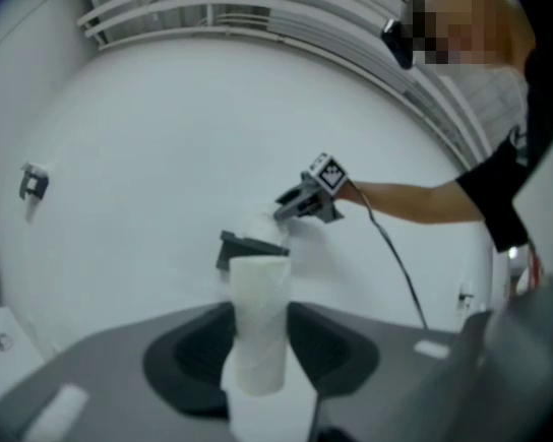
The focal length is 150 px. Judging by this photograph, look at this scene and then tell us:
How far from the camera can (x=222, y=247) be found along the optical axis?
397mm

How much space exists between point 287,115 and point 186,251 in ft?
2.13

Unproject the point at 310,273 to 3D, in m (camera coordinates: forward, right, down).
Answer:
(0.446, 0.104, 0.158)

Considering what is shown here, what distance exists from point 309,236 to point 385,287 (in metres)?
0.38

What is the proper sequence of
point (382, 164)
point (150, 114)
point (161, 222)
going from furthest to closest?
point (382, 164)
point (150, 114)
point (161, 222)

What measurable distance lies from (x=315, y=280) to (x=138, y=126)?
876 mm

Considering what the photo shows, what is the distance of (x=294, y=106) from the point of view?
0.61m

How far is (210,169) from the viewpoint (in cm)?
44.8

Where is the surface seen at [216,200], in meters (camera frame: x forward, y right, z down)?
(0.429, -0.178, -0.061)

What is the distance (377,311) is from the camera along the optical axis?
47.6 centimetres

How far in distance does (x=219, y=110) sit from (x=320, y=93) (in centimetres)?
56.5

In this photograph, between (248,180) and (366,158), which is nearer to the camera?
(248,180)

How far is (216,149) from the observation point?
469 millimetres

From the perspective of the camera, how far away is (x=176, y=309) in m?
0.33

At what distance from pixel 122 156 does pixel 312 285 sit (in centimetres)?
79.8

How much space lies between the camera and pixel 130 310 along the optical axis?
0.29 metres

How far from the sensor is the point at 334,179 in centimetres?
32.6

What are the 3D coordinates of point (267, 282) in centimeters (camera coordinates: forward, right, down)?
(8.9, -0.5, 3.8)

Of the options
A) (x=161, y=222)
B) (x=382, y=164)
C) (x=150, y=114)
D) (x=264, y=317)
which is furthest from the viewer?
(x=382, y=164)

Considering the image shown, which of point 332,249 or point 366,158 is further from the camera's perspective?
point 366,158

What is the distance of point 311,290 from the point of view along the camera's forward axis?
43.5 centimetres

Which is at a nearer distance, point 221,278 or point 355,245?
point 221,278

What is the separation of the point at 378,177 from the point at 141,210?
3.025 feet
